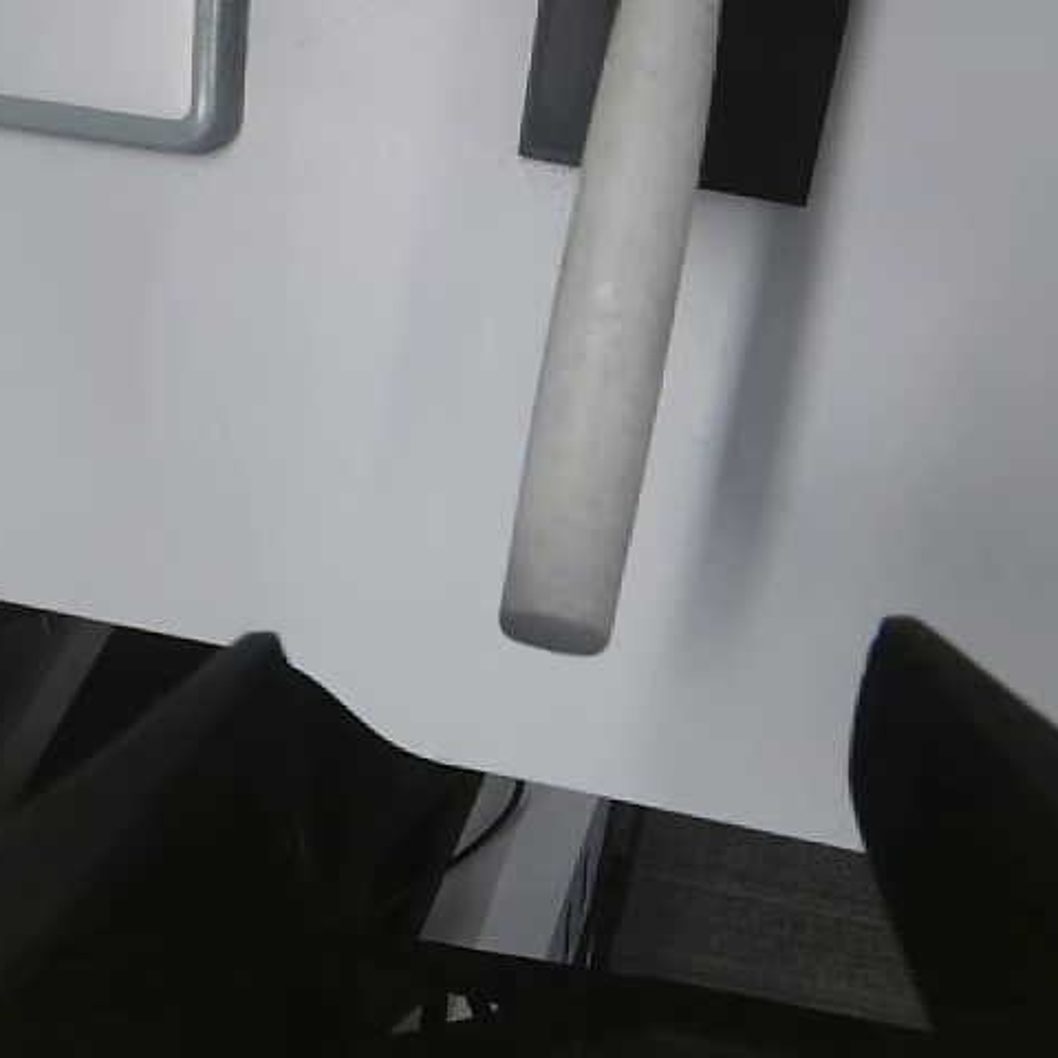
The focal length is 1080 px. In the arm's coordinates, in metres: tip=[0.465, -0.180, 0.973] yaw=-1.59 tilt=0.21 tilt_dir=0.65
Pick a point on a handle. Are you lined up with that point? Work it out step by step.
Handle: pixel (598, 331)
Going straight down, the gripper lands at: (615, 573)
Offset right in the picture: about -0.003 m
Offset up in the picture: about 0.037 m
Picture right, in the arm's axes = (cos(yaw), sin(yaw)) = (cos(-1.59), sin(-1.59)) = (-0.019, -1.000)
Picture up, in the arm's axes = (-sin(yaw), cos(yaw)) = (1.000, -0.019)
Move = offset right * picture right + offset up * picture up = -0.003 * (-0.019, -1.000) + 0.037 * (1.000, -0.019) = (0.037, 0.002) m
Goal = tip + move = (0.465, -0.180) + (0.037, 0.002) = (0.502, -0.178) m
Length of the move = sqrt(0.037^2 + 0.002^2) = 0.037 m
Lined up (within 0.02 m)? 0.037 >= 0.02, so no
